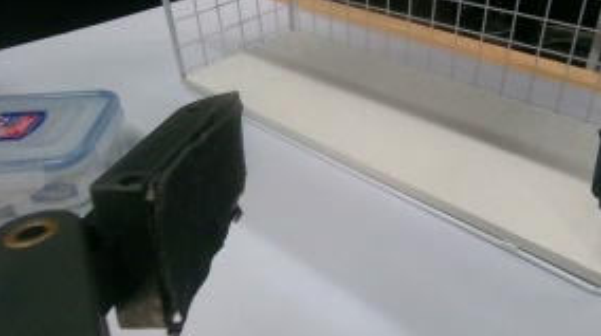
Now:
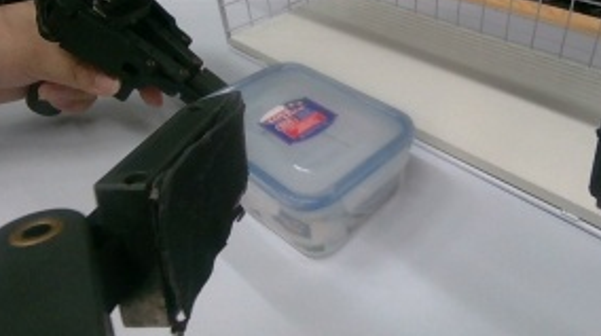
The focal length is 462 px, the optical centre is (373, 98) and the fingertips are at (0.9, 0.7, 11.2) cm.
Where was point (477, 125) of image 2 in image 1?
[424, 162]
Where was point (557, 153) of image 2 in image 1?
[500, 186]
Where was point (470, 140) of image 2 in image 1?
[419, 176]
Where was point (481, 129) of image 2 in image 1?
[428, 166]
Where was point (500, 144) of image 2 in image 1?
[446, 180]
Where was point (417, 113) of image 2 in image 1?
[368, 150]
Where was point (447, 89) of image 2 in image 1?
[397, 128]
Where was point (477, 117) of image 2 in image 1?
[424, 154]
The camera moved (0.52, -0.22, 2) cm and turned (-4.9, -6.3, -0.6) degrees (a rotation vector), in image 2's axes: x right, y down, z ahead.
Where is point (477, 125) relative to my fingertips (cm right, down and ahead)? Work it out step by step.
Same point in image 1: (424, 162)
Lens distortion: small
Without the rotation = (424, 162) rotated by (4.9, 6.3, 0.6) degrees = (475, 124)
Parallax in x = 475 - 477 = -2 px, too small to triangulate
Depth ~ 32.1 cm
Right of the camera = (x - centre x) * depth / focal length = (477 - 373) * 32.1 / 462 = 7.2 cm
Down from the camera = (y - centre y) * depth / focal length = (125 - 98) * 32.1 / 462 = 1.9 cm
Offset = (right, down, depth) - fingertips = (7.2, 1.9, 32.1) - (0.9, 0.7, 11.2) = (6.3, 1.2, 20.9) cm
Between the fingers? no
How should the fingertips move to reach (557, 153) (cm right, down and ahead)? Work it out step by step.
Same point in image 1: (500, 186)
Lens distortion: small
Without the rotation = (500, 186) rotated by (4.9, 6.3, 0.6) degrees = (554, 150)
Parallax in x = 554 - 557 = -3 px, too small to triangulate
Depth ~ 29.5 cm
Right of the camera = (x - centre x) * depth / focal length = (557 - 373) * 29.5 / 462 = 11.7 cm
Down from the camera = (y - centre y) * depth / focal length = (153 - 98) * 29.5 / 462 = 3.5 cm
Offset = (right, down, depth) - fingertips = (11.7, 3.5, 29.5) - (0.9, 0.7, 11.2) = (10.8, 2.8, 18.3) cm
Between the fingers? no
